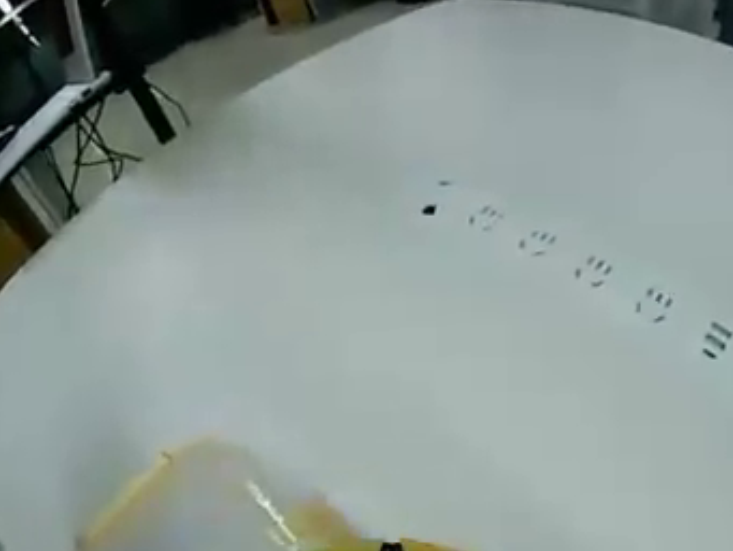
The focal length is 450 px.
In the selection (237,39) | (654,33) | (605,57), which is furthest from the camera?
(237,39)

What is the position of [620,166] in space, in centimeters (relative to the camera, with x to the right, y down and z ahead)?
(19.8, -9.3, 31.4)

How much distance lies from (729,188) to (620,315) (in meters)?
0.18

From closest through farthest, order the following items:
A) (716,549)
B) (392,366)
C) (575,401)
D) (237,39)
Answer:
(716,549)
(575,401)
(392,366)
(237,39)

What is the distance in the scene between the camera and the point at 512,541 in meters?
0.16

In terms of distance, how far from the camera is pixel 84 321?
37.9cm

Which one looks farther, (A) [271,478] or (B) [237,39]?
(B) [237,39]

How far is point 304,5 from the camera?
14.521 ft

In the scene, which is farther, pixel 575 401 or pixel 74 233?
pixel 74 233

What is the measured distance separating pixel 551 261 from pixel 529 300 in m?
0.03

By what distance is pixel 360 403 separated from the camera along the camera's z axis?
0.23 meters

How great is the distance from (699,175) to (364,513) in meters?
0.34

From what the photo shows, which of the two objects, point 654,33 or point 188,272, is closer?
point 188,272

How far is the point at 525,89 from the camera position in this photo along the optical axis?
441mm

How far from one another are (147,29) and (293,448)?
5708 mm

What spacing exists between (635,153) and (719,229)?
0.340 feet

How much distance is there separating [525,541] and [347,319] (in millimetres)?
166

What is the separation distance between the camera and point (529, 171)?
0.34 meters

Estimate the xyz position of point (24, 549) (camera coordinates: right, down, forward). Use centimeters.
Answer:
(-26.0, 18.9, 22.0)

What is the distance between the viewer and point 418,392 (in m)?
0.23

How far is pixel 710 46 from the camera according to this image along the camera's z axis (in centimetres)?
47.7

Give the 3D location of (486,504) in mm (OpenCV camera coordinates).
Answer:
(54, 100, 178)

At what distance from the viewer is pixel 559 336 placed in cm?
22.7
